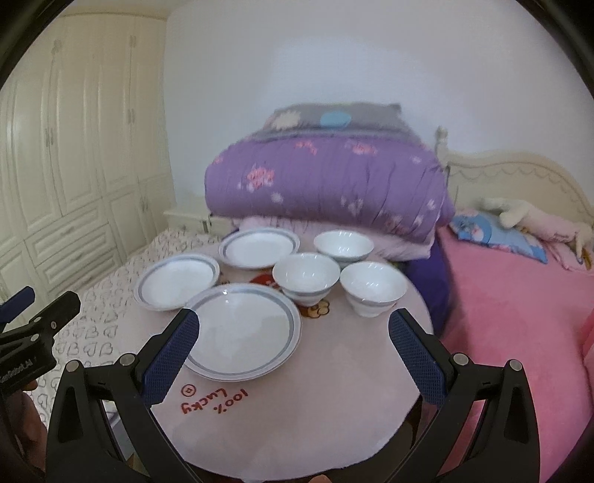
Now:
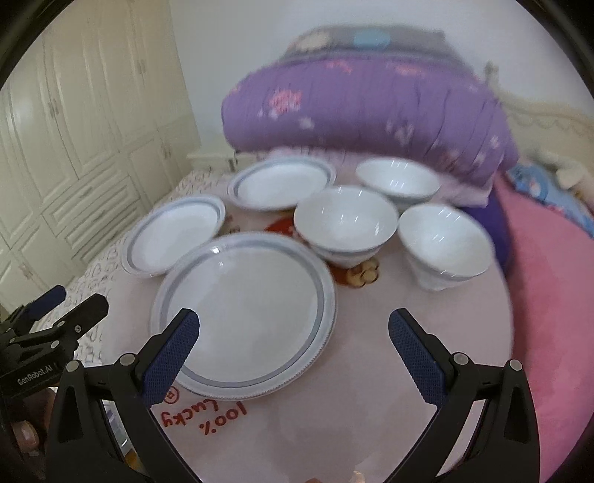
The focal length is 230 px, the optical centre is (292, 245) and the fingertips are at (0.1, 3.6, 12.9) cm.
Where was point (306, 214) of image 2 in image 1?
[280, 271]
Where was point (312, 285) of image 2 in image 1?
[286, 316]
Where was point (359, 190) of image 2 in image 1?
[315, 254]
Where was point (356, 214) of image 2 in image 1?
[313, 271]
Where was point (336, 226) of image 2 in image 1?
[299, 279]
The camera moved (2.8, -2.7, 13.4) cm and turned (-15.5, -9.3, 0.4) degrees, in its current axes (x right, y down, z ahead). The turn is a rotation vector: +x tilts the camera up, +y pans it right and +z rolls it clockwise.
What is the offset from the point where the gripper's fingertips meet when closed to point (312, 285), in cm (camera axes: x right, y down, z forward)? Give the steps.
Same point in image 1: (286, 316)
Lens distortion: small
Without the rotation = (286, 316) rotated by (15.5, 9.3, -0.4) degrees = (323, 252)
Disparity in y = 252 - 285 = -33 px
Pixels from centre = 252 - 245 = 7 px
Depth = (focal length * move down - pixels from centre * move ahead) / disparity = (230 * (-2.7) - 7 * 13.4) / (-33) = (-621 - 93.8) / (-33) = -714.8 / (-33) = 21.7 cm
Right of the camera: about 2.0 cm
Down from the camera: about 3.9 cm
From the fingertips = (right, down, depth) - fingertips = (2.0, 3.9, 21.7) - (0.1, 3.6, 12.9) = (1.9, 0.3, 8.8) cm
Between the fingers? no
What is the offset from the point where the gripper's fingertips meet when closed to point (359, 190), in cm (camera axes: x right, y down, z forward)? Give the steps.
Same point in image 1: (315, 254)
Lens distortion: small
Without the rotation = (315, 254) rotated by (15.5, 9.3, -0.4) degrees = (355, 190)
Disparity in x = 355 - 359 = -4 px, too small to triangulate
Estimated depth: about 27.9 cm
Right of the camera: about 8.6 cm
Down from the camera: about -7.0 cm
From the fingertips = (right, down, depth) - fingertips = (8.6, -7.0, 27.9) - (0.1, 3.6, 12.9) = (8.5, -10.6, 15.0) cm
Between the fingers? no
